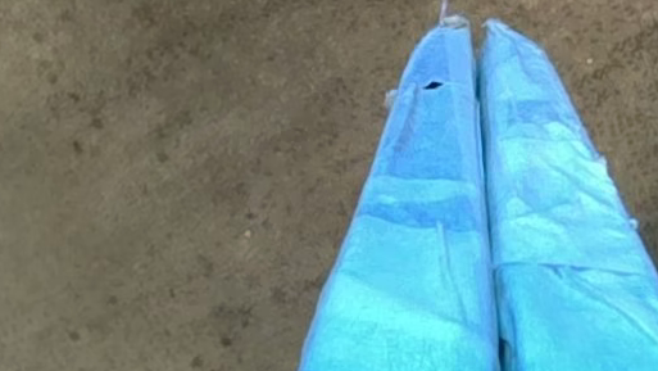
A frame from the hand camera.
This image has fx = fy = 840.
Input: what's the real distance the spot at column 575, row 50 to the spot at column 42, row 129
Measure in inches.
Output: Roughly 13.0 in.
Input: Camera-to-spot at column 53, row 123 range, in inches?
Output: Roughly 20.7 in.
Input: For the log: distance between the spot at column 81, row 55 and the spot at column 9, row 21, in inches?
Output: Roughly 1.8 in.
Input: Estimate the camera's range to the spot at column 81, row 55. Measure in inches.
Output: Roughly 20.1 in.
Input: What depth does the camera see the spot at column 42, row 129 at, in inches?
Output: Roughly 20.8 in.
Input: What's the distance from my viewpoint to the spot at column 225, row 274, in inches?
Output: Roughly 21.8 in.
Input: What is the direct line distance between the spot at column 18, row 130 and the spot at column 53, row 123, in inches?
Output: Roughly 0.9 in.
